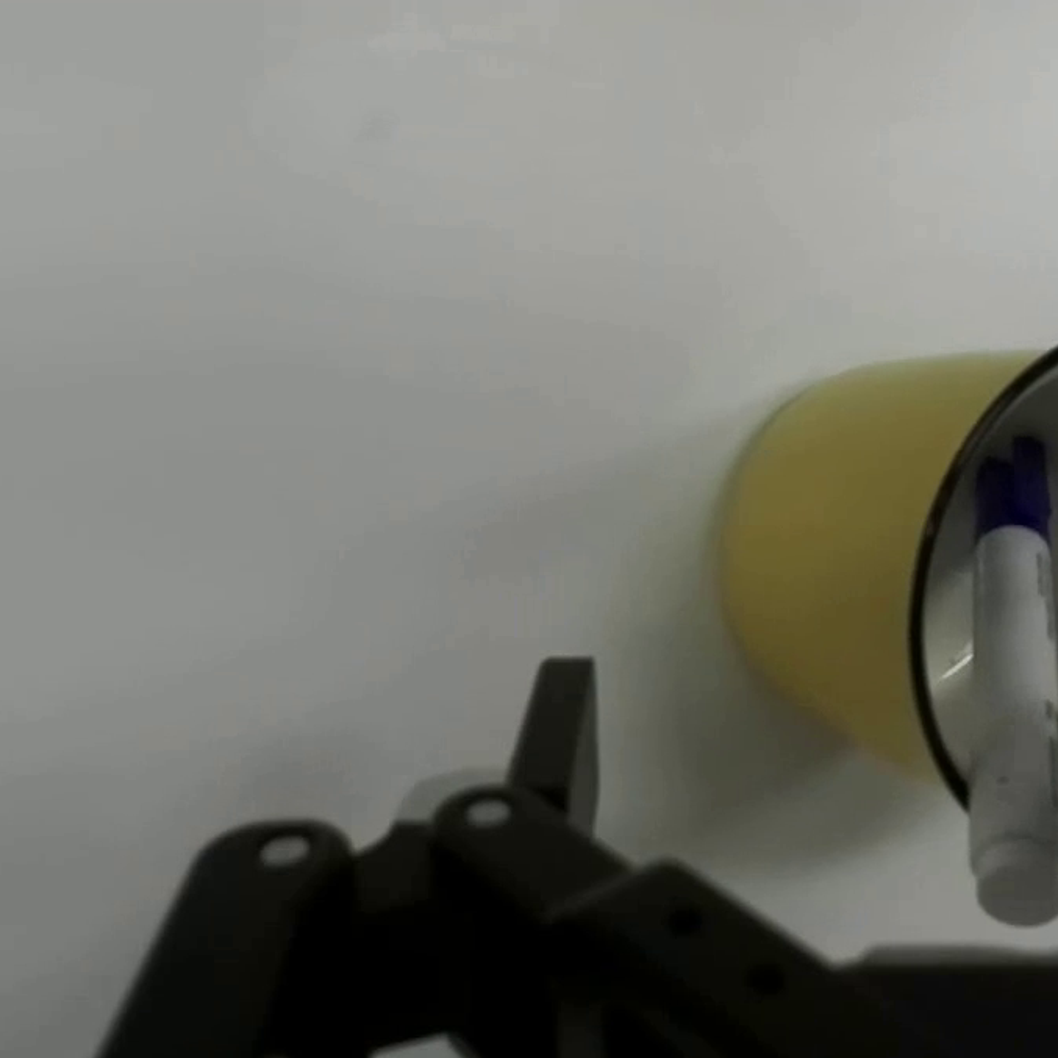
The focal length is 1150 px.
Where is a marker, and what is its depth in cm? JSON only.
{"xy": [1019, 818], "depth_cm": 17.1}
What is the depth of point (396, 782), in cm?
22.7
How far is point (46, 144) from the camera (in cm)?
19.0
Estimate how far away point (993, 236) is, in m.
0.268
